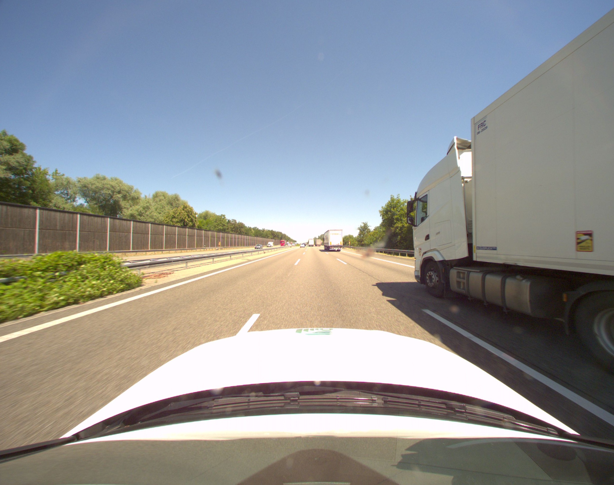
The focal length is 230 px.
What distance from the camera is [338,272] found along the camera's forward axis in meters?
11.8

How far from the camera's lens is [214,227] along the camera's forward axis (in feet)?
238

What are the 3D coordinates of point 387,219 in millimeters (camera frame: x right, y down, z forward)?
(12313, -3400, 37051)

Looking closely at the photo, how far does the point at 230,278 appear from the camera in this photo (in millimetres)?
10242

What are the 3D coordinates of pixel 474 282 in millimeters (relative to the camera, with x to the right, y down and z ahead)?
(3432, 856, 4844)

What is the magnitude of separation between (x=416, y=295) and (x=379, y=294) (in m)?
1.00

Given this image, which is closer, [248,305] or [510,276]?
[510,276]

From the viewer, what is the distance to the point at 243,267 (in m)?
14.7

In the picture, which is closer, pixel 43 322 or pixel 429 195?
pixel 43 322

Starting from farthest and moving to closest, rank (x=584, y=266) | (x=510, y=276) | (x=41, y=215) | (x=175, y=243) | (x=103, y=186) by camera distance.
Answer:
(x=103, y=186) > (x=175, y=243) > (x=41, y=215) > (x=510, y=276) > (x=584, y=266)

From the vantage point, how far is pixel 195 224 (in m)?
57.9

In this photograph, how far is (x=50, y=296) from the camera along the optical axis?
18.7 feet

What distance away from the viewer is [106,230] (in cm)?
3107

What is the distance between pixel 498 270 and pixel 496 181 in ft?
5.75

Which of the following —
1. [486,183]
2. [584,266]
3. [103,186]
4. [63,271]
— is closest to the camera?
[584,266]

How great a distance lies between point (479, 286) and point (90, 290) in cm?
990

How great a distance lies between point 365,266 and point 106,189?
70112mm

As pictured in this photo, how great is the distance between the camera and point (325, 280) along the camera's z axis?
9.25m

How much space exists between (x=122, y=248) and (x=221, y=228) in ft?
129

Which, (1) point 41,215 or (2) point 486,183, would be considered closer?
(2) point 486,183

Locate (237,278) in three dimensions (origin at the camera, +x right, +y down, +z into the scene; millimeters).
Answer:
(-3366, 1651, 10407)

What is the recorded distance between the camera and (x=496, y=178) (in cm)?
410

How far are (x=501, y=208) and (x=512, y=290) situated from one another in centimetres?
140
